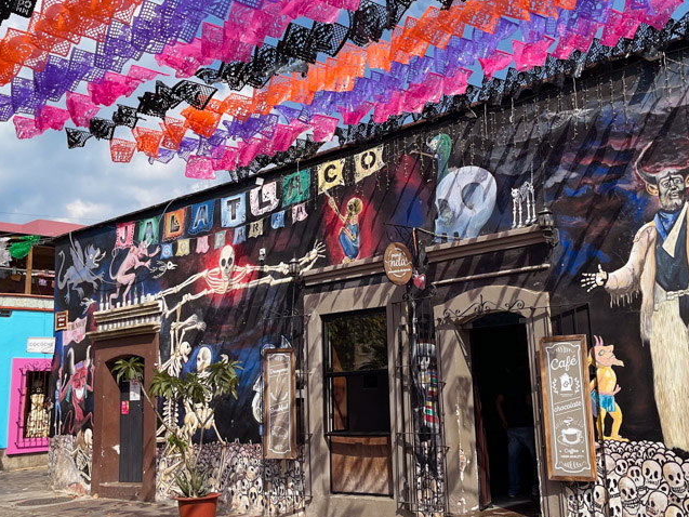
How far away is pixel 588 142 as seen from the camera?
822 centimetres

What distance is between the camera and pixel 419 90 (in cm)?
840

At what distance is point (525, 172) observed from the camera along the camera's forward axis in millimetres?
8836

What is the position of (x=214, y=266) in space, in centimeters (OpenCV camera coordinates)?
(-223, 13, 1320)

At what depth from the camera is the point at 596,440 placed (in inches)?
308

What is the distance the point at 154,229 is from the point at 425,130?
6565mm

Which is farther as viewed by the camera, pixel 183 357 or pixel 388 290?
pixel 183 357

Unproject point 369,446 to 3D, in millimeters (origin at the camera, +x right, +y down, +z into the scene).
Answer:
(356, 2577, 10437)

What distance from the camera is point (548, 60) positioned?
8521mm

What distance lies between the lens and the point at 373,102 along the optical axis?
869cm

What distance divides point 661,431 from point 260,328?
21.8ft

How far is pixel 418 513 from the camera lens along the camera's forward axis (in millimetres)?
9560

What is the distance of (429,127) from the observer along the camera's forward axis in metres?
10.2

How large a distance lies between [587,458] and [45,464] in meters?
19.2

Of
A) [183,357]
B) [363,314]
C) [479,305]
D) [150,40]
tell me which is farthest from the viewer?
[183,357]

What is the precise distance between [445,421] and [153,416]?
6.41 metres

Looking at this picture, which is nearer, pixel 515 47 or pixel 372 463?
pixel 515 47

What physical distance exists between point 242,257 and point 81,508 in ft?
17.1

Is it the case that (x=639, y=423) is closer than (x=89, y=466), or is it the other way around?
(x=639, y=423)

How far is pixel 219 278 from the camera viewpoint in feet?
42.8

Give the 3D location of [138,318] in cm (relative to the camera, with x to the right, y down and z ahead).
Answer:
(-381, 110, 1444)

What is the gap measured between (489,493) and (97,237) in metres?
10.1

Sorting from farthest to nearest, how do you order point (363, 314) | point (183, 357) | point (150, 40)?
point (183, 357) > point (363, 314) > point (150, 40)
